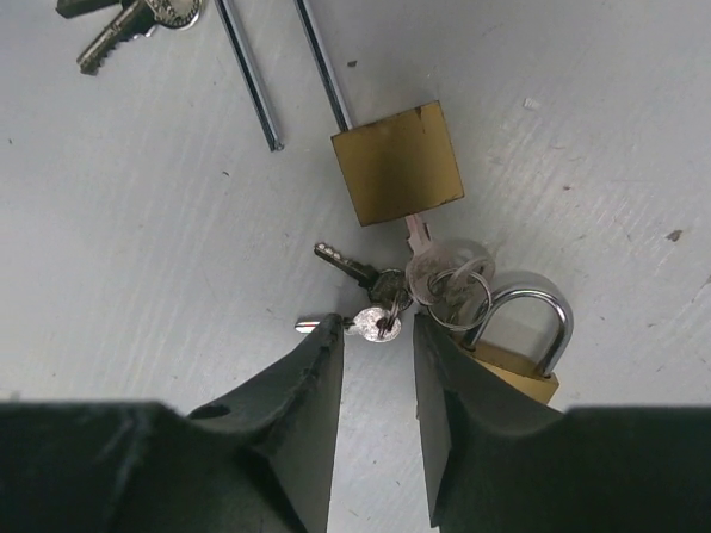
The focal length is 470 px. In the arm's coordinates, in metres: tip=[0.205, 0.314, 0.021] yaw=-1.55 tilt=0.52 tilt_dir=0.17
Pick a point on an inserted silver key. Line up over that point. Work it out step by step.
Inserted silver key: at (418, 237)
Spot straight below the gripper: (379, 324)
Offset right in the picture ≈ 0.012 m
Offset up in the picture ≈ 0.030 m
Picture right, in the arm's axes = (cos(yaw), sin(yaw)) = (cos(-1.55), sin(-1.55)) = (0.021, -1.000)
Picture up, in the arm's axes = (-sin(yaw), cos(yaw)) = (1.000, 0.021)
Move = offset right × picture right + offset up × picture up = 0.012 × (0.021, -1.000) + 0.030 × (1.000, 0.021) = (0.030, -0.011) m
New position = tip + move = (0.205, 0.314) + (0.030, -0.011) = (0.235, 0.303) m
Distance to move = √(0.030² + (-0.011)²) = 0.032 m
Already lined up (within 0.02 m)? 0.032 ≥ 0.02, so no
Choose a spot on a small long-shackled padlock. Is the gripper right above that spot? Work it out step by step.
Small long-shackled padlock: at (397, 162)
Spot straight below the gripper: (379, 324)
Offset right in the picture ≈ 0.006 m
Offset up in the picture ≈ 0.053 m
Picture right, in the arm's axes = (cos(yaw), sin(yaw)) = (cos(-1.55), sin(-1.55)) = (0.021, -1.000)
Picture up, in the arm's axes = (-sin(yaw), cos(yaw)) = (1.000, 0.021)
Move = offset right × picture right + offset up × picture up = 0.006 × (0.021, -1.000) + 0.053 × (1.000, 0.021) = (0.053, -0.005) m
New position = tip + move = (0.205, 0.314) + (0.053, -0.005) = (0.258, 0.309) m
Distance to move = √(0.053² + (-0.005)²) = 0.053 m
Lined up (within 0.02 m)? 0.053 ≥ 0.02, so no
